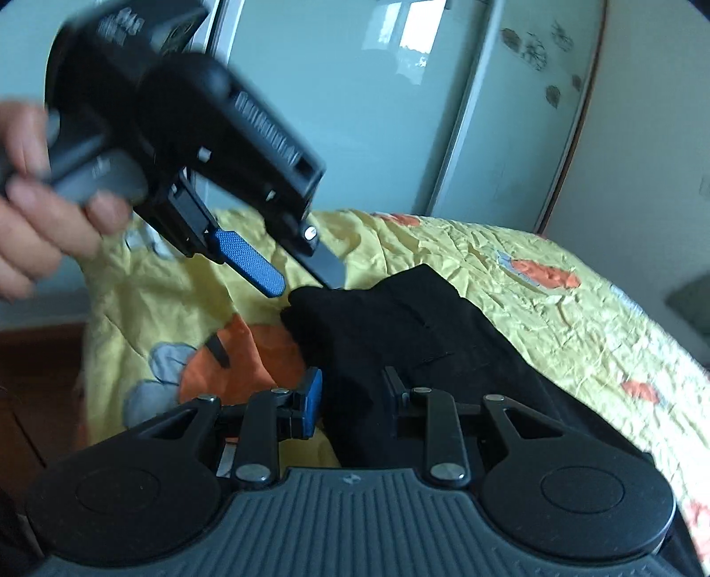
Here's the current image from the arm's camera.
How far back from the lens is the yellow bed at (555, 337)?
About 0.341 meters.

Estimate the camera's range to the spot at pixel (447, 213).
About 1.093 meters.

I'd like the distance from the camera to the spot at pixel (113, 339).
About 0.209 meters.

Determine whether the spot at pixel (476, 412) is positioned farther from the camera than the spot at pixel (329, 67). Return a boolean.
False

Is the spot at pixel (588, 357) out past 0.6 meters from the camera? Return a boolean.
False

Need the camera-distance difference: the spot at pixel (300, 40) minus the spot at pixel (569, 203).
About -0.729 meters.

